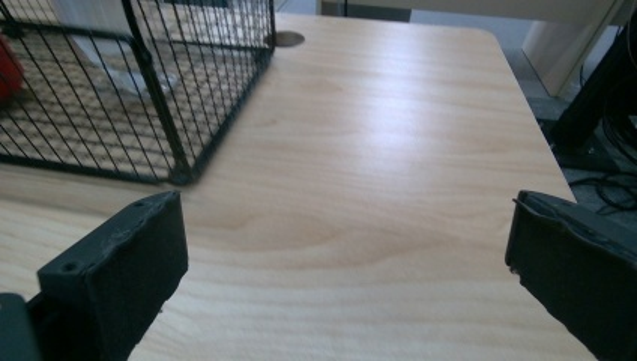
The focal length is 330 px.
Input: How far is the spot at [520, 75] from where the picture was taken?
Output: approx. 66.9 in
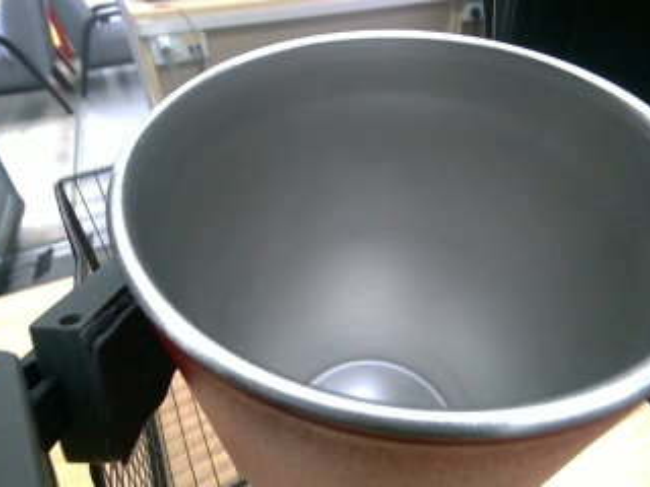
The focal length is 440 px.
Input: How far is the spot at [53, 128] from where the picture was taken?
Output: approx. 101.7 in
